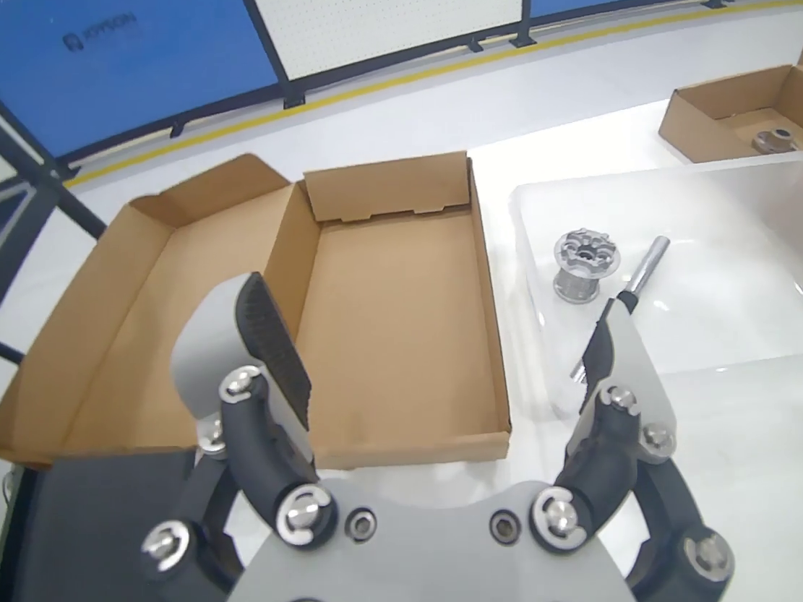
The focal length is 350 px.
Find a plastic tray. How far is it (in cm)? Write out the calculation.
Location: (756, 278)
Edges: (685, 165), (728, 367)
Size in pixels = sqrt((728 - 685)**2 + (367 - 165)**2) = 207 px
Actual size ~ 18.7 cm
Distance = focal length * actual size / size in pixels = 350 * 18.7 / 207 = 31.6 cm
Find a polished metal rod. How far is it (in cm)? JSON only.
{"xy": [646, 264], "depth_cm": 34.5}
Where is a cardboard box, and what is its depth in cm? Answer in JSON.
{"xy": [387, 188], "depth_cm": 41.8}
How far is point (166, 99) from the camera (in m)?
1.53
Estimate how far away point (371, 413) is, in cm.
31.7
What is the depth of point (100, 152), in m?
1.65
